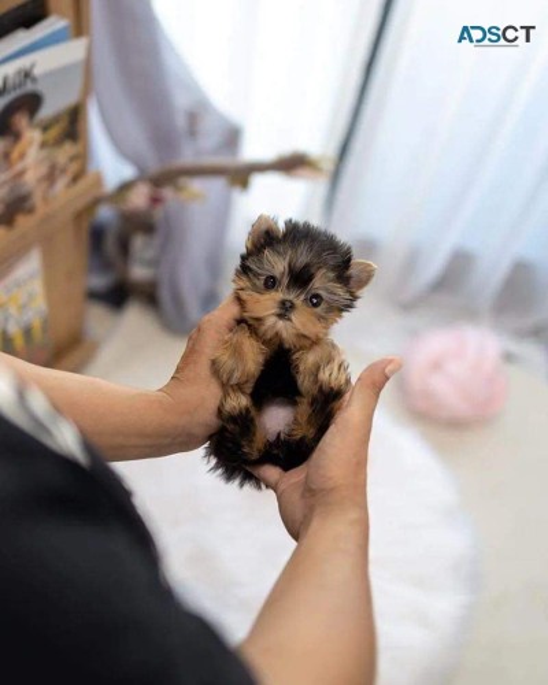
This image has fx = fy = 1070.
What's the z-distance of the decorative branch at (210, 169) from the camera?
71.0in.
